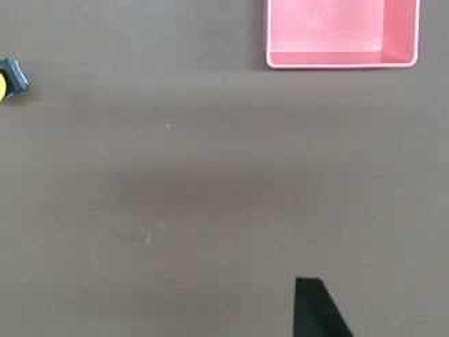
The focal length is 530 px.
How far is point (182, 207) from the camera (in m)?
0.602
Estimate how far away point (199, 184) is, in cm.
59.8
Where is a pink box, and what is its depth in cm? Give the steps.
Location: (342, 8)
Edges: (266, 8), (419, 8)
Size in pixels = 419 - 266 = 153 px
Actual size ≈ 15.1 cm
Depth = focal length · actual size / size in pixels = 530 · 15.1 / 153 = 52.3 cm
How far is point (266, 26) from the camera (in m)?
0.523
